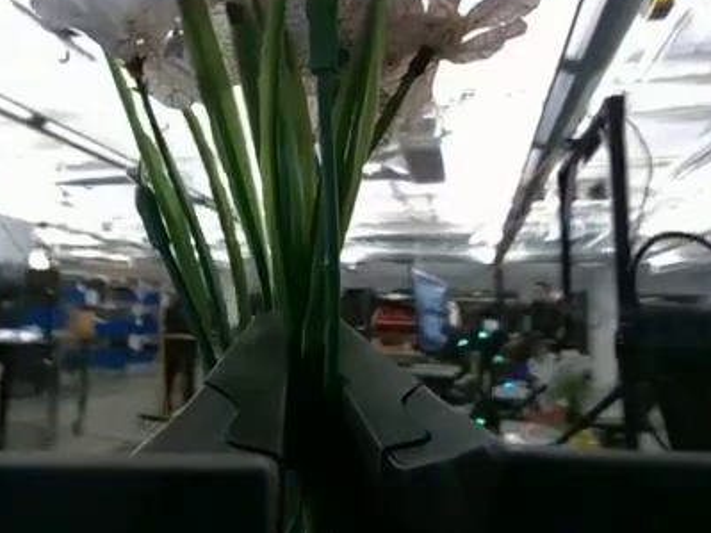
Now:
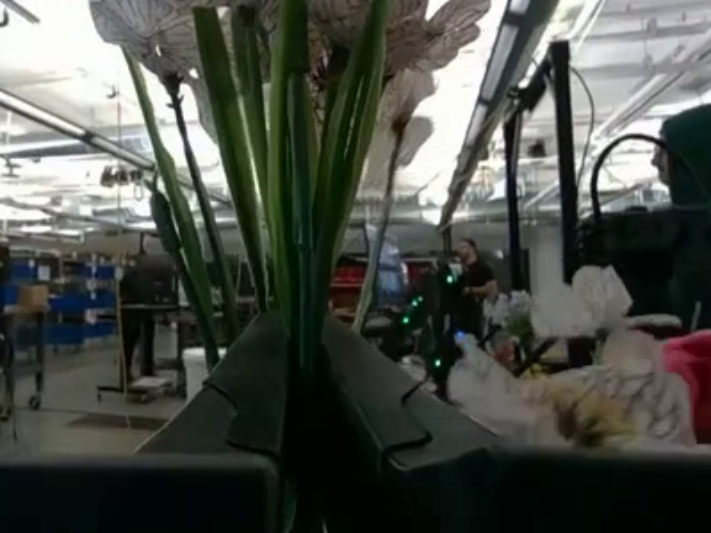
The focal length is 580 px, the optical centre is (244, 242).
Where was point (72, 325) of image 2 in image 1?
[116, 349]
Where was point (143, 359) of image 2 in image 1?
[184, 389]
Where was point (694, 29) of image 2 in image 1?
out of view
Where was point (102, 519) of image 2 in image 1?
on the gripper
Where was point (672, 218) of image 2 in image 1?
out of view
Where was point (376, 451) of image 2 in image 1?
on the gripper
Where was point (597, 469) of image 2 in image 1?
on the gripper
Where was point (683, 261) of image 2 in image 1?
out of view
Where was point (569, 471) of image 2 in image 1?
on the gripper
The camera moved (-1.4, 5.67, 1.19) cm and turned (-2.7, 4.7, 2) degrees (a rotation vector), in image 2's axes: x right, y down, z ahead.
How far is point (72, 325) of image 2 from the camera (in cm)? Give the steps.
Match in image 1: (116, 349)
Lens distortion: small
Without the rotation = (116, 349) rotated by (2.7, -4.7, -2) degrees = (70, 328)
Parallax in y = 328 - 325 = 3 px, too small to triangulate
Estimated depth ≈ 526.8 cm
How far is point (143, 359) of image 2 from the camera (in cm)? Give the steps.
Match in image 1: (184, 389)
Lens distortion: small
Without the rotation = (184, 389) rotated by (2.7, -4.7, -2) degrees = (141, 365)
Parallax in y = 365 - 359 = 6 px, too small to triangulate
Estimated depth ≈ 530.5 cm
